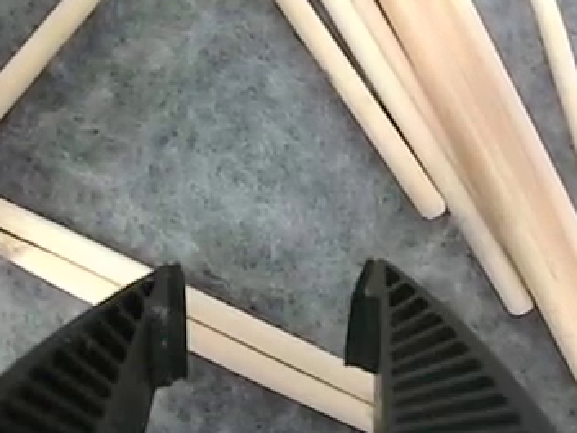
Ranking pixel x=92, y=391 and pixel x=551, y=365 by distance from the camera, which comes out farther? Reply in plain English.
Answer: Ranking pixel x=92, y=391 and pixel x=551, y=365 by depth, the farther comes out as pixel x=551, y=365.
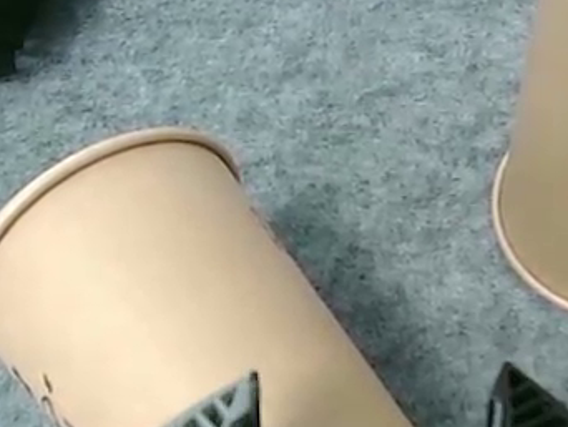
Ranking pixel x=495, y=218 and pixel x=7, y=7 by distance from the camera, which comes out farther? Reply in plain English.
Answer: Ranking pixel x=495, y=218 and pixel x=7, y=7 by depth, the farther comes out as pixel x=7, y=7.
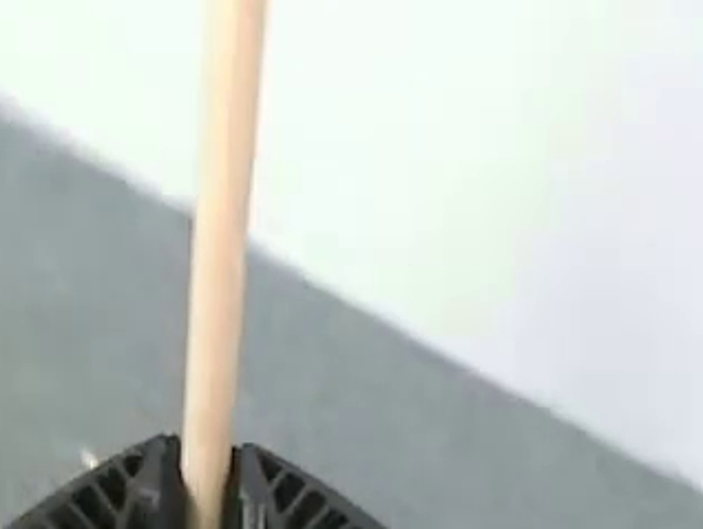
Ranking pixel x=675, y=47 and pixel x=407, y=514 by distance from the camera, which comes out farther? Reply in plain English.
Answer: Ranking pixel x=675, y=47 and pixel x=407, y=514 by depth, the farther comes out as pixel x=407, y=514.
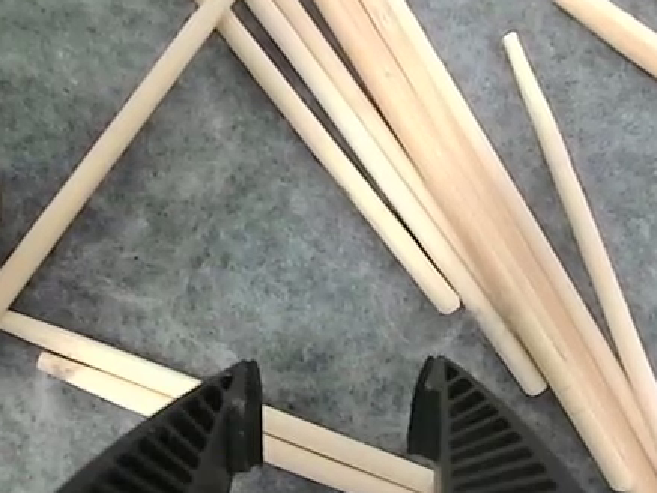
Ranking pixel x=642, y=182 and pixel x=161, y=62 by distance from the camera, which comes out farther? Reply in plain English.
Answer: Ranking pixel x=642, y=182 and pixel x=161, y=62 by depth, the farther comes out as pixel x=642, y=182.
